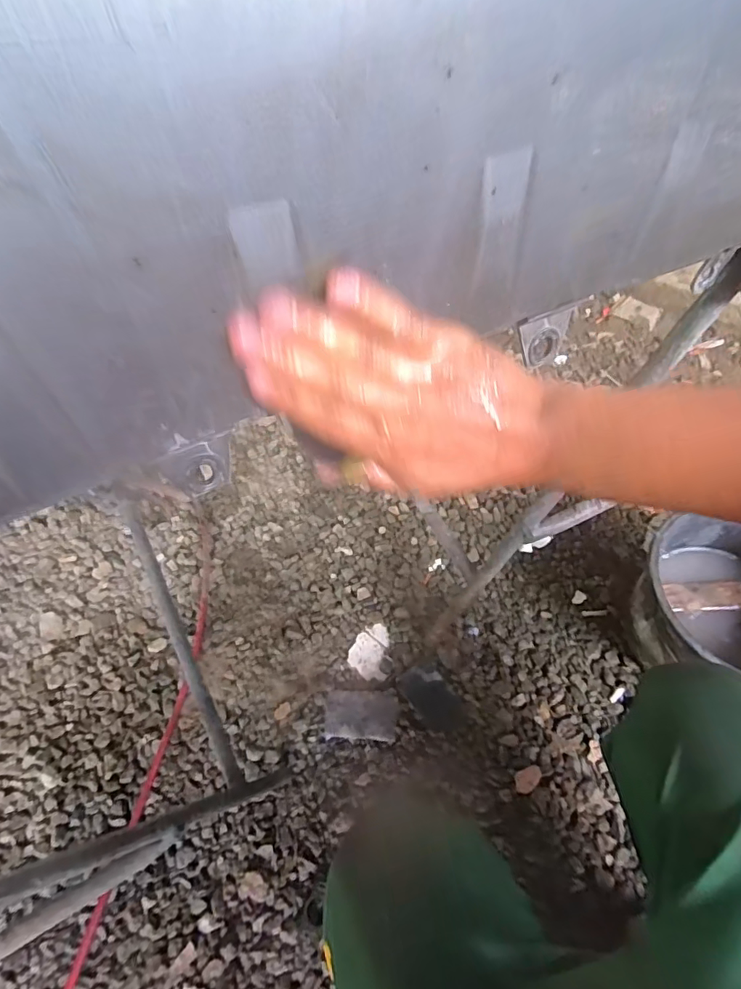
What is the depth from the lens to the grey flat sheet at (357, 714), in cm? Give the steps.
Edges: (324, 717), (399, 717)
True size parallel to the image plane ≈ 12.3 cm
Apparent size = 399 - 324 = 75 px
Focal length ≈ 510 px
Depth = focal length · true size / apparent size = 510 · 12.3 / 75 = 83.6 cm
